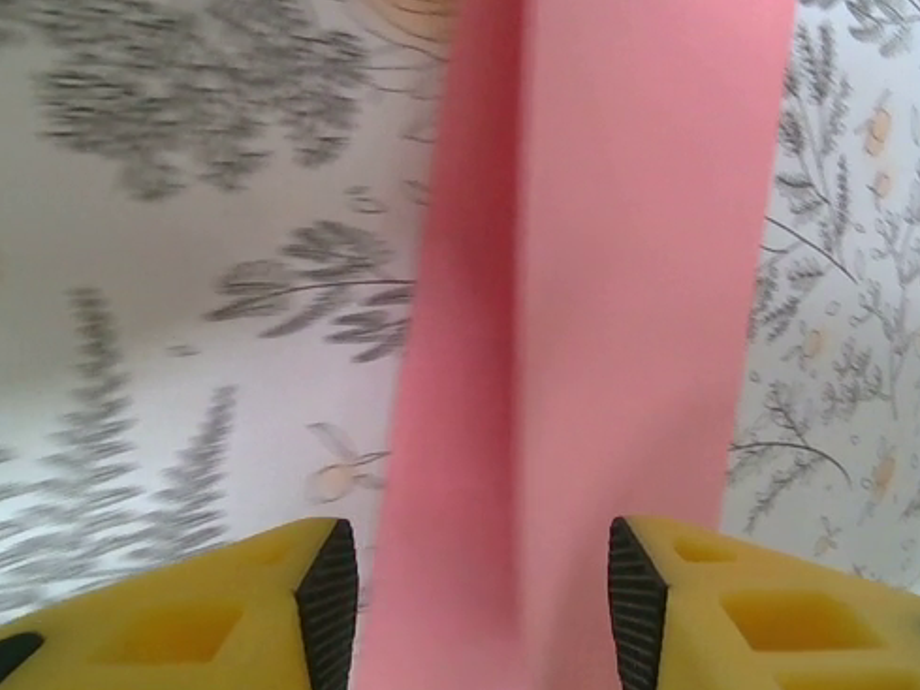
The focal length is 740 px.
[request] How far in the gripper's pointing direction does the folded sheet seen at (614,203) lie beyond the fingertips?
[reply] 87 millimeters
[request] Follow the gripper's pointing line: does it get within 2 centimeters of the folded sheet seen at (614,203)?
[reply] no
